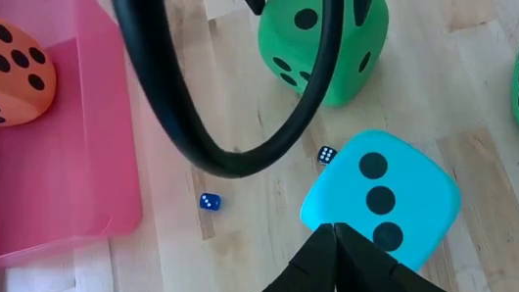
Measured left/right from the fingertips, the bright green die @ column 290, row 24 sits 2.1 cm to the left.
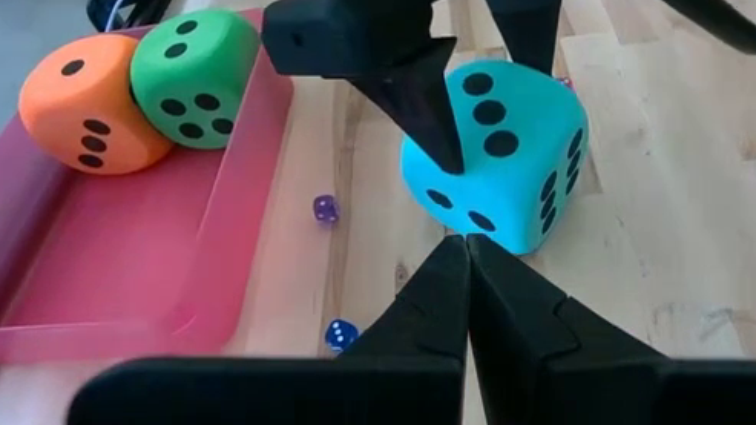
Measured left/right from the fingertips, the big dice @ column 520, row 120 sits 3.9 cm to the right.
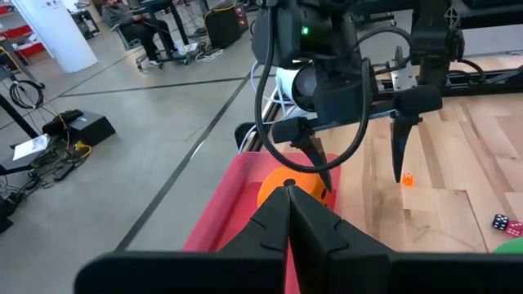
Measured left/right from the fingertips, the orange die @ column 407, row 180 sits 21.7 cm to the right.
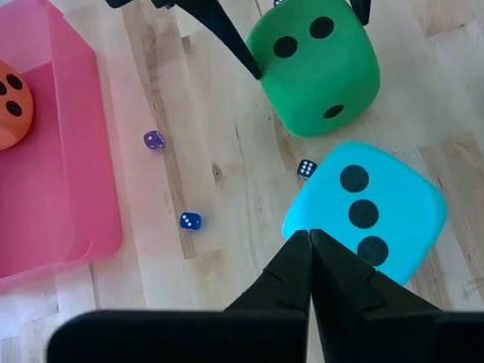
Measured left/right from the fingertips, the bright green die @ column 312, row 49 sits 1.1 cm to the right.
